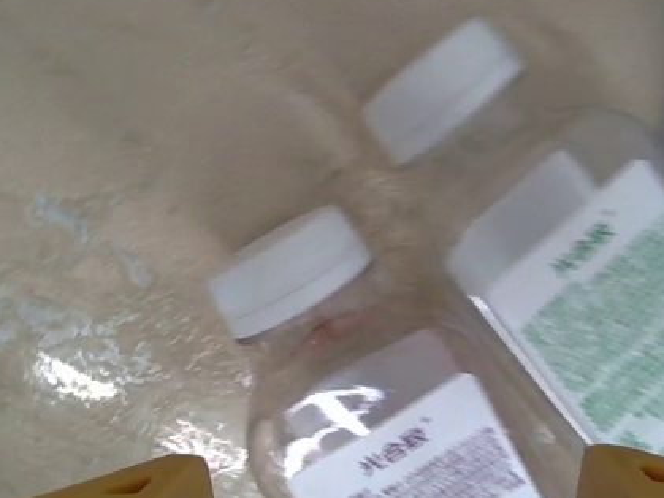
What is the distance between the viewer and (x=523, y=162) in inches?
6.60

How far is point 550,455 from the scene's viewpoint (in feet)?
0.643

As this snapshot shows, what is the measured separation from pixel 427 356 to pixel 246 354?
0.200 ft

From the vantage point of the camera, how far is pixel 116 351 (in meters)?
0.184

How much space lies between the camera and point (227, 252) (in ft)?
0.601

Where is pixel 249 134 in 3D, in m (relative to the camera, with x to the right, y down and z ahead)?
(-0.023, -0.033, 0.180)

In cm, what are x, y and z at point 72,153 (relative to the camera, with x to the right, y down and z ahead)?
(-7.2, -2.7, 17.8)

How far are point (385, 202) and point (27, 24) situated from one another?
4.30 inches

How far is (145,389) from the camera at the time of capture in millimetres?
186

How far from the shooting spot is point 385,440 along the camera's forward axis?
0.147 m

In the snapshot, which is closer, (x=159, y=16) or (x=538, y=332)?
(x=538, y=332)

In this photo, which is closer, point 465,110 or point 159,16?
point 465,110

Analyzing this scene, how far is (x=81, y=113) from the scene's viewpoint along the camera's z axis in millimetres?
176

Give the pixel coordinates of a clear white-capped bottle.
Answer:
[408,494]

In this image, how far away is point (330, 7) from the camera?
0.177 meters

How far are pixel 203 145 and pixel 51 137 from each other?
4.1 centimetres

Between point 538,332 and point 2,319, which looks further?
point 2,319
